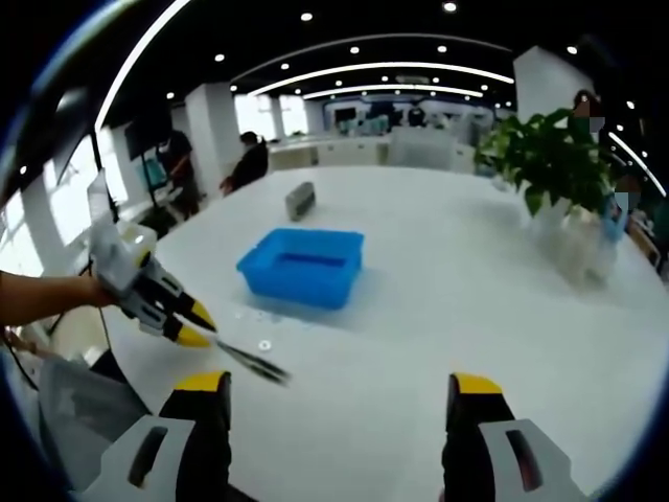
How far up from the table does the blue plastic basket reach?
5.5 cm
